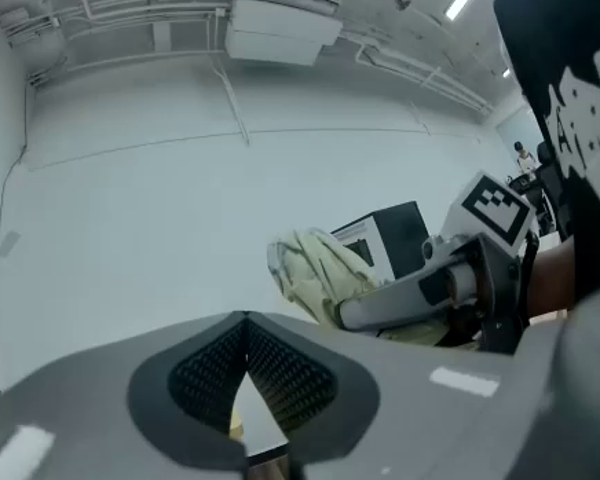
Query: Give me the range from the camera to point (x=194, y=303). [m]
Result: Roughly 0.979 m from the viewpoint.
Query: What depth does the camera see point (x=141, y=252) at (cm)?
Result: Looks like 91.3 cm.
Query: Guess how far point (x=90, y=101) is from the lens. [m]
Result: It's about 0.855 m away.
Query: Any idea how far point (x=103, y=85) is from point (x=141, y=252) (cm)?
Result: Estimated: 155.8 cm.
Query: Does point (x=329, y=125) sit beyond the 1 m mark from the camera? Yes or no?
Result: Yes.
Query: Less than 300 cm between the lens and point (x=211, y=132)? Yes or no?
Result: Yes.
